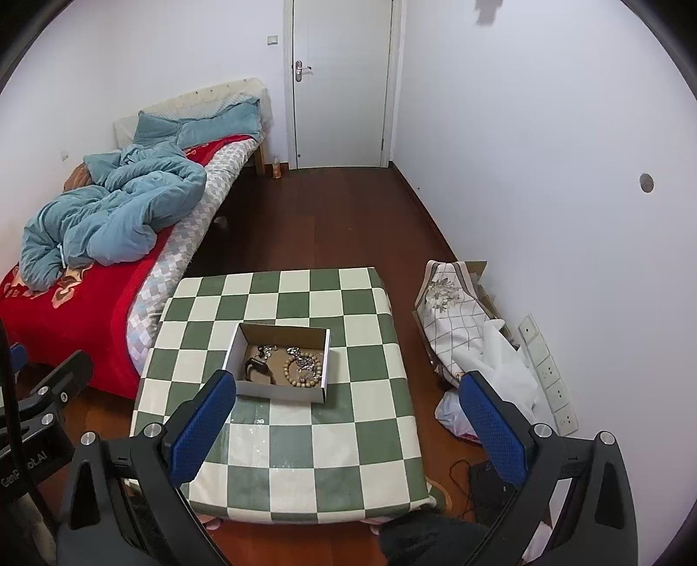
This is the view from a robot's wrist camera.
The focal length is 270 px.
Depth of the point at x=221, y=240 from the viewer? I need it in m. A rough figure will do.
Maybe 1.54 meters.

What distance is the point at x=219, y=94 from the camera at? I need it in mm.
Its depth is about 1584 millimeters.

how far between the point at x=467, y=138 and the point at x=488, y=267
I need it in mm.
Just about 639 millimeters.

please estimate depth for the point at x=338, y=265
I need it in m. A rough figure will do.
1.41 meters.

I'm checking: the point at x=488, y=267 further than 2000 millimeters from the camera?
no

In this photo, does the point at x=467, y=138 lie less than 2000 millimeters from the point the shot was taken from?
yes

